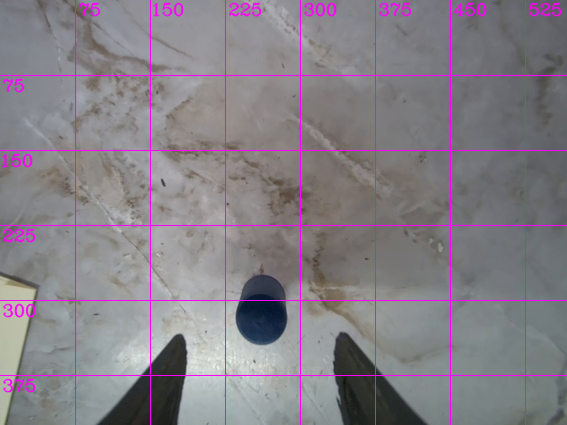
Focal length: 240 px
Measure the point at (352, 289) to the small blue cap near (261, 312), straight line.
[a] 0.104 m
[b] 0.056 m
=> [b]
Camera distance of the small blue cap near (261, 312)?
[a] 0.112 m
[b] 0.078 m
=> [a]
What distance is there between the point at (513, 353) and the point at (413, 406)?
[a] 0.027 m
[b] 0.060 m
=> [b]
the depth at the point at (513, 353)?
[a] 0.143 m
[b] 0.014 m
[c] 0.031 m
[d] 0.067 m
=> [a]
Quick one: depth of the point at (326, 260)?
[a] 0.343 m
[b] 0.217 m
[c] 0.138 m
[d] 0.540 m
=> [c]
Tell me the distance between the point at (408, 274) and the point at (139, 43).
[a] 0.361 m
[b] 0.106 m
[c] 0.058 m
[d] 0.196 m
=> [d]
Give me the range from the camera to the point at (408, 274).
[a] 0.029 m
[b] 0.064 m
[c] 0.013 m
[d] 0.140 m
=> [d]
